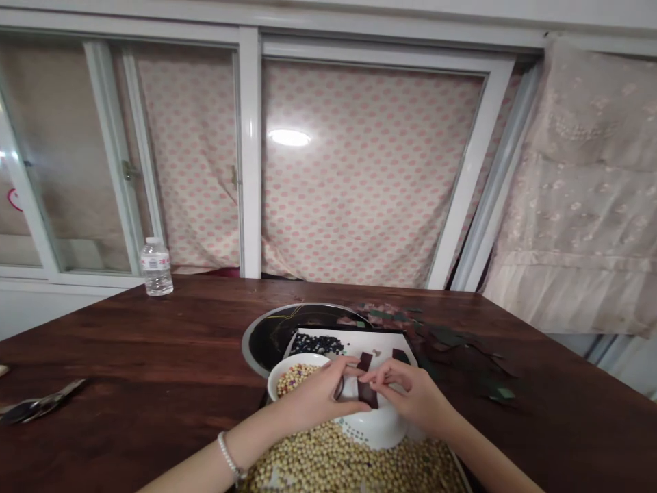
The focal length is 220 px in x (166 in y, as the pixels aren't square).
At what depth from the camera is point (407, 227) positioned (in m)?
0.839

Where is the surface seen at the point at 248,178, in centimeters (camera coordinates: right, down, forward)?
(-26.3, -29.6, 72.4)

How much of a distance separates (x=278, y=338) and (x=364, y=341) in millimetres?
191

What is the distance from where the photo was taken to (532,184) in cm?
67.1

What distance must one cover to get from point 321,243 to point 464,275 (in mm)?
597

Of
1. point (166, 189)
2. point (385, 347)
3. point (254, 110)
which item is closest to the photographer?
point (385, 347)

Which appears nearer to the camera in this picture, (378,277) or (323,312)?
(323,312)

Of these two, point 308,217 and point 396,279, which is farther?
point 396,279

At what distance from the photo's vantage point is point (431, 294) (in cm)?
83.2

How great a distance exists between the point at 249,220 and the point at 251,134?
14.02 inches

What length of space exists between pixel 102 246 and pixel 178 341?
837 mm

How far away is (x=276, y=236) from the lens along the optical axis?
2.781 feet

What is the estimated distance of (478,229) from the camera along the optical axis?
79.4 centimetres

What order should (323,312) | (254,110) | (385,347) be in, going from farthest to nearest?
(254,110) → (323,312) → (385,347)

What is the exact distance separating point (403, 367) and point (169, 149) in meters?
1.053

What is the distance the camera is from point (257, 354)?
422 millimetres

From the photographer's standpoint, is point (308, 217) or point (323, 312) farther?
point (308, 217)

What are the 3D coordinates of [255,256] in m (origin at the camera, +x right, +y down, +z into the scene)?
(-0.278, 0.054, 0.829)

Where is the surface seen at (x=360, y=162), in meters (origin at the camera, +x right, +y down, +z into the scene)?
(0.113, -0.396, 0.771)

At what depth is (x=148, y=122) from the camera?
74.9cm

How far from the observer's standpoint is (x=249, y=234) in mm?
792

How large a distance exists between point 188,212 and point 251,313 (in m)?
0.566

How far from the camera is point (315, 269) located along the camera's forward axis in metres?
0.901
